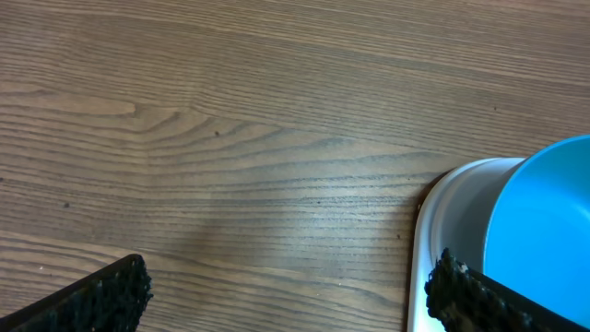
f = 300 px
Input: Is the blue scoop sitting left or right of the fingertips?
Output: right
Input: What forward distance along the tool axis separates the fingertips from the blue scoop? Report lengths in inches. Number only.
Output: 4.0
